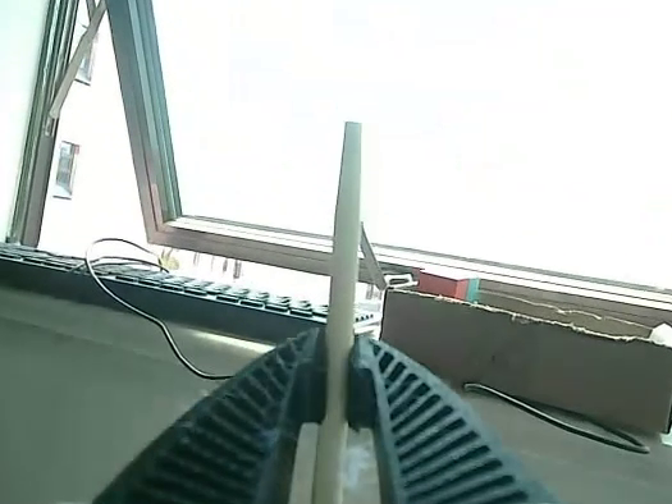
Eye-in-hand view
At what distance from the camera does the cardboard box at (525, 351) appear?
A. 3.7 cm B. 33.6 cm C. 7.8 cm D. 16.2 cm
=> B. 33.6 cm
The spot at pixel (149, 42) closer than the spot at pixel (260, 349)?
A. No B. Yes
=> A. No
What's farther from the viewpoint: the spot at pixel (579, 280) or the spot at pixel (449, 348)?
A. the spot at pixel (579, 280) B. the spot at pixel (449, 348)
=> A. the spot at pixel (579, 280)
